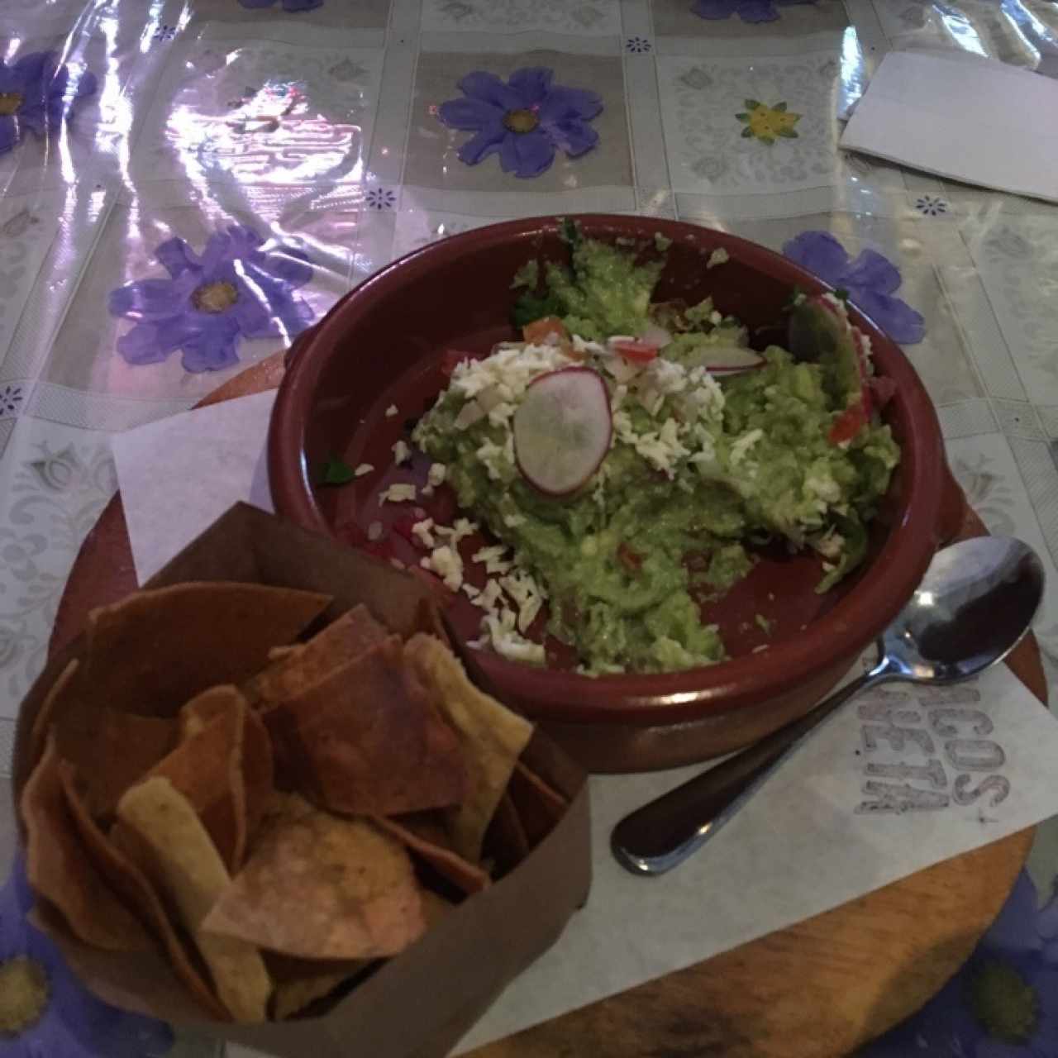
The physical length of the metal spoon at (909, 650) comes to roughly 13 centimeters.
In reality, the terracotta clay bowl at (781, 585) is 17 centimeters wide.
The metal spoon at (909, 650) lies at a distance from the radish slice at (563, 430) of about 11 centimeters.
